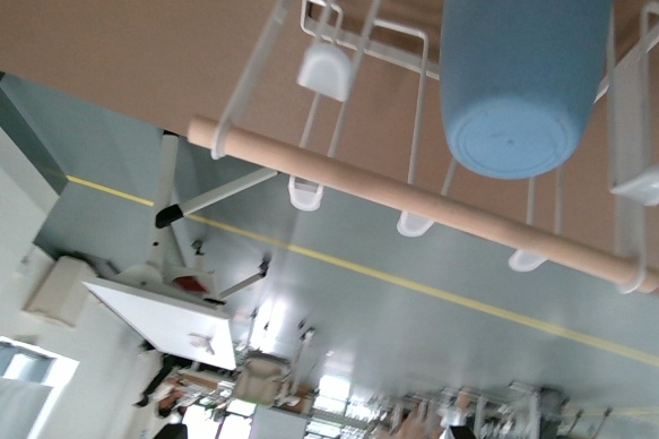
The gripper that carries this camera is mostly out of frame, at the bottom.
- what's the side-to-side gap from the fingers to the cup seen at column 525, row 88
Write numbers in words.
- Right eight centimetres.
